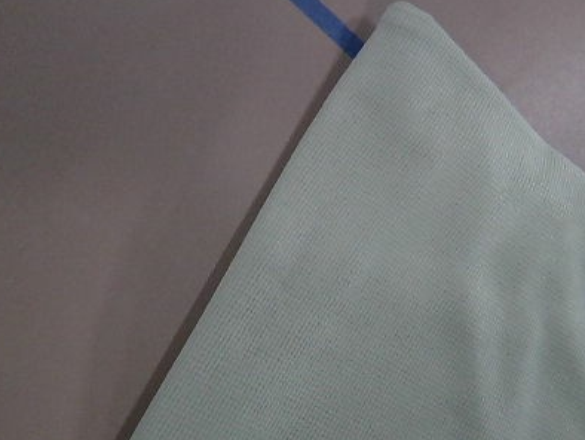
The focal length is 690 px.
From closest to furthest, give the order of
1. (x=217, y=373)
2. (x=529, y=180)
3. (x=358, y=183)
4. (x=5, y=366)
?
(x=5, y=366) < (x=217, y=373) < (x=358, y=183) < (x=529, y=180)

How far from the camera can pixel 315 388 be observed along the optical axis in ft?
0.993

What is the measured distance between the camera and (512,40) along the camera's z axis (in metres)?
0.348

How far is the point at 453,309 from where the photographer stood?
1.070 ft

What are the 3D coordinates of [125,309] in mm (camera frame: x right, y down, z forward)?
(-67, 36, 284)

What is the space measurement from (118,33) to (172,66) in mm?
25

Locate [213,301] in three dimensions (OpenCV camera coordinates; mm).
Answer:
(-33, 34, 294)

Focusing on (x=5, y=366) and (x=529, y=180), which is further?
(x=529, y=180)

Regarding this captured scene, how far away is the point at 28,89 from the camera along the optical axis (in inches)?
11.10

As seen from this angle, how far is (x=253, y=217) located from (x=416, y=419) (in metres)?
0.121

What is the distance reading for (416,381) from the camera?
318mm

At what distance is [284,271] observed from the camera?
303 millimetres

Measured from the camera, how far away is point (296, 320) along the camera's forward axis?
30.3cm

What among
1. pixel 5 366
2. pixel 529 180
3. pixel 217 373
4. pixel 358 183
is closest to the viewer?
pixel 5 366

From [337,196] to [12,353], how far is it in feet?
0.484

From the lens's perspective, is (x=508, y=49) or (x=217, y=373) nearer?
(x=217, y=373)

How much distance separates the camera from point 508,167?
33.9cm

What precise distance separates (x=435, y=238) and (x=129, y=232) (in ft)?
0.460

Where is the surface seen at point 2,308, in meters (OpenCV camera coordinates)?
(-0.111, 0.034, 0.272)

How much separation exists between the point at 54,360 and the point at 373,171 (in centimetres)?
15.8

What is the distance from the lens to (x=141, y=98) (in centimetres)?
29.3

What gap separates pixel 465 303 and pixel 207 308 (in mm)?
124
